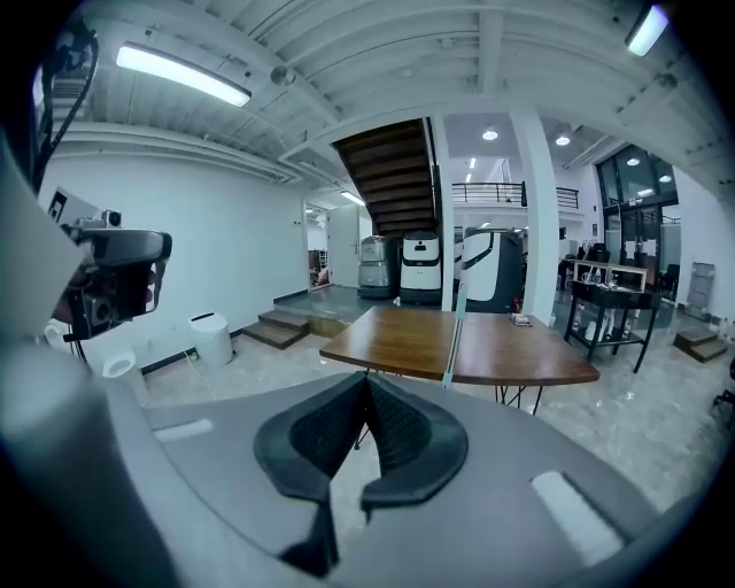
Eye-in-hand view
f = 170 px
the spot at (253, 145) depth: 73.9 inches
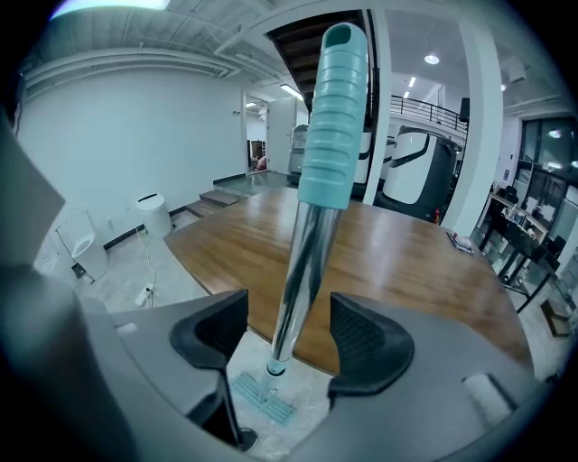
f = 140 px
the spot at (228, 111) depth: 88.2 inches
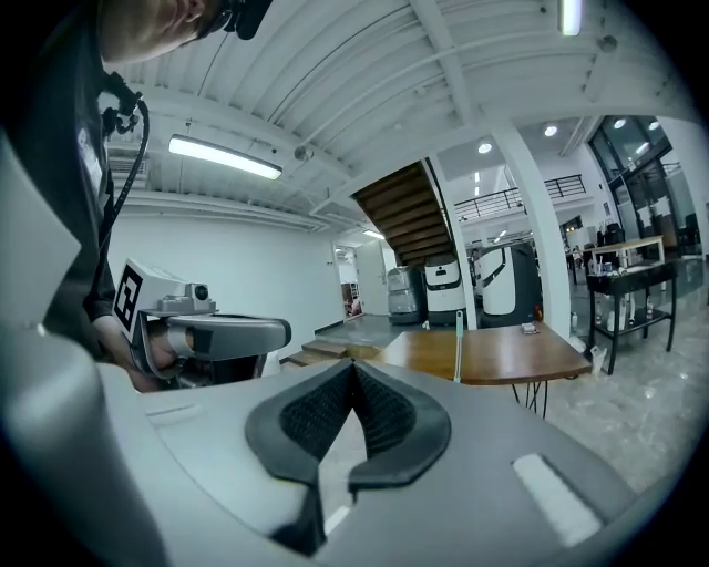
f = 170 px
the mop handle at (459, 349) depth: 21.3 inches
